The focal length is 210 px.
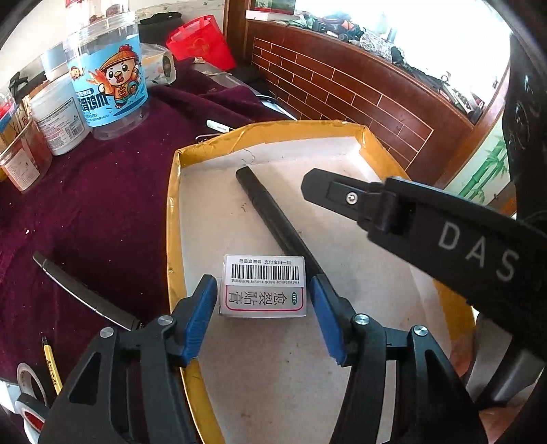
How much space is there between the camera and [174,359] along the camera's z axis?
0.06 meters

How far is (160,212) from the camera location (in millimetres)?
166

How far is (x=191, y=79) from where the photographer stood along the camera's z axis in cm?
28.8

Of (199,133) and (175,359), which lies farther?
(199,133)

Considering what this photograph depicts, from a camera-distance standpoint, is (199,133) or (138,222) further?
(199,133)

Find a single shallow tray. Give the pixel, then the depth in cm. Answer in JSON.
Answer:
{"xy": [173, 191], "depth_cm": 13.9}

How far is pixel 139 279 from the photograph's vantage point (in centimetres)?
13.6

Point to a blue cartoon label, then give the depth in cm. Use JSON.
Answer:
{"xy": [109, 79], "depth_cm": 14.5}

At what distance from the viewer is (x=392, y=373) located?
111mm

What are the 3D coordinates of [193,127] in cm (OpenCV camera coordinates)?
(-8.3, -11.5, 22.3)

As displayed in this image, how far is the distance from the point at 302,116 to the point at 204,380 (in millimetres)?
966

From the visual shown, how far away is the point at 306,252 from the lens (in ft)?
0.47

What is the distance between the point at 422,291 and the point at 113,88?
38.2 cm

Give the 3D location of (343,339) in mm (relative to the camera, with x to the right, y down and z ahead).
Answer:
(31, 44, 68)

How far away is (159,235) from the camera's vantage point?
15.6 cm

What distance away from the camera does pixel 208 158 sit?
6.80 inches

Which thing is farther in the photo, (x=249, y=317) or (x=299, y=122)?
(x=299, y=122)

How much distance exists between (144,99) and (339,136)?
9.83 inches

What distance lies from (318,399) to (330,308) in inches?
3.36
